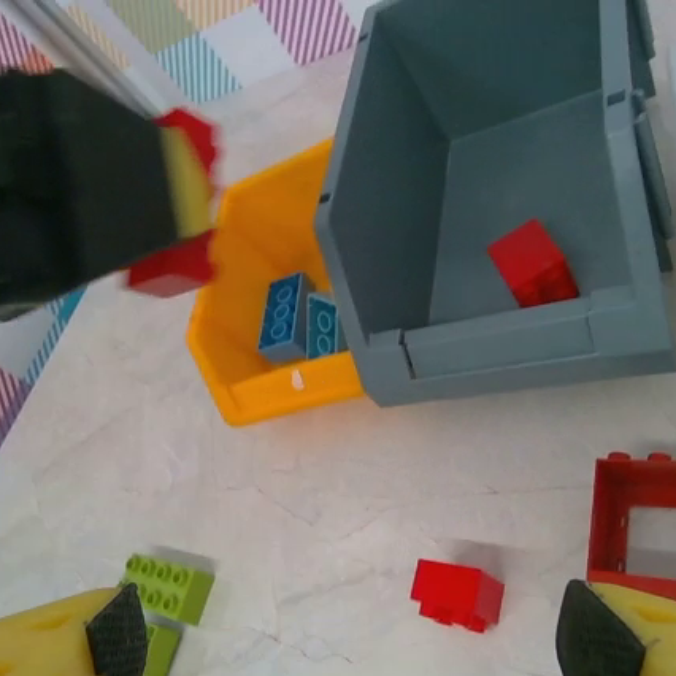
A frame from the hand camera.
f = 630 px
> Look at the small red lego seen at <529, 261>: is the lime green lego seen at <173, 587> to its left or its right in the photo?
left
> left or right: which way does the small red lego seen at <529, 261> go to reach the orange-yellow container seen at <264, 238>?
left
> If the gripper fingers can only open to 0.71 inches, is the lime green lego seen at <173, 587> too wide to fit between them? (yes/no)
yes
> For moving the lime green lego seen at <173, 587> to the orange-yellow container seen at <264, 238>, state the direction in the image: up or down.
up
